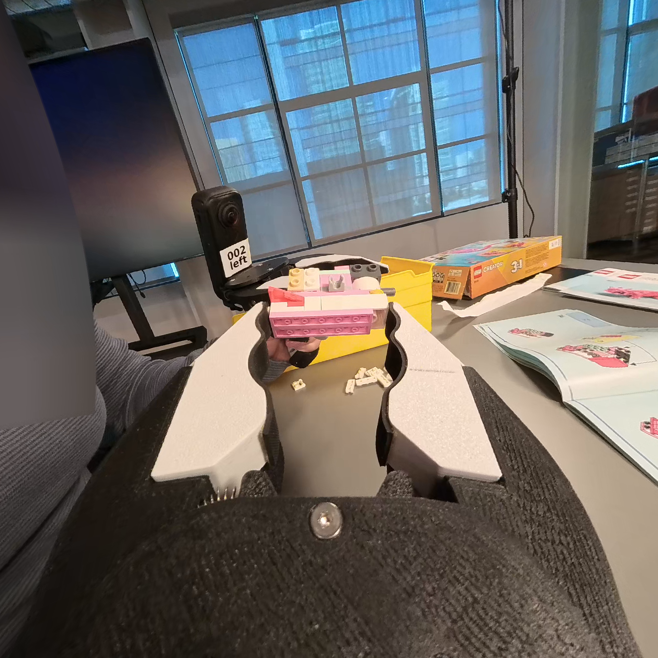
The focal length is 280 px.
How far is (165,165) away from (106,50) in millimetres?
483

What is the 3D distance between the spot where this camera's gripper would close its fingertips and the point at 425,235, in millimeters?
3353

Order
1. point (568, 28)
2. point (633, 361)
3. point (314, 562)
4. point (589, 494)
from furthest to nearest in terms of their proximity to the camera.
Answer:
point (568, 28) → point (633, 361) → point (589, 494) → point (314, 562)

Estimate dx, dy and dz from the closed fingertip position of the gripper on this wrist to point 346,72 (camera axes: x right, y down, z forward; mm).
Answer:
(170, -2460, 2505)

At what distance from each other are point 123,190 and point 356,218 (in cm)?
220.6

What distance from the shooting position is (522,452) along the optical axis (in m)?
0.065

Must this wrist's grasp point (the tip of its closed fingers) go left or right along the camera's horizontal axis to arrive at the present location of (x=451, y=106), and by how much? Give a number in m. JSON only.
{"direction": "right", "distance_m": 1.271}

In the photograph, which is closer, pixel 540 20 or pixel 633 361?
pixel 633 361

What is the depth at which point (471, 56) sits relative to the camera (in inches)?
108.56

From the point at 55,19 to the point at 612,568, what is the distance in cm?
376.9

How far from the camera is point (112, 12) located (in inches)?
79.65

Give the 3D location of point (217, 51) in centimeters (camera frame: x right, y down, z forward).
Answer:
(-100.0, -249.1, 248.2)

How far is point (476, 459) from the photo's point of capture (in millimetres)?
64

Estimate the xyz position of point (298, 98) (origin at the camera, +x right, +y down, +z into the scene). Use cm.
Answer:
(-29.6, -223.0, 266.8)

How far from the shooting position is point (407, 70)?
8.927ft

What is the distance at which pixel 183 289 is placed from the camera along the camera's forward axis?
277.9 cm

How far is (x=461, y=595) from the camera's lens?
0.042 m

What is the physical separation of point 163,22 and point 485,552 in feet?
12.314

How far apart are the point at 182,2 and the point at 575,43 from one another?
11.205 ft

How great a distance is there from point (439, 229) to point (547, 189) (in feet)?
3.498

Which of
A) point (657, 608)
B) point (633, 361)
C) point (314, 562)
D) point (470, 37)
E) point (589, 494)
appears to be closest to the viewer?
point (314, 562)

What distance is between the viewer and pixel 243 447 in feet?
0.219

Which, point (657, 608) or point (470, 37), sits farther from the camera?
point (470, 37)

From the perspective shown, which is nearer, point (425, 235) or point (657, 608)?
point (657, 608)

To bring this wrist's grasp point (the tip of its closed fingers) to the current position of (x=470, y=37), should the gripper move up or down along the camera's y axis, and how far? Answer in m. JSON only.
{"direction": "up", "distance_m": 2.847}

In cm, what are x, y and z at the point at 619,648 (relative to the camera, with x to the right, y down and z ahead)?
(4.2, 4.6, 4.0)

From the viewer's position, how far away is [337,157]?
286.7 cm
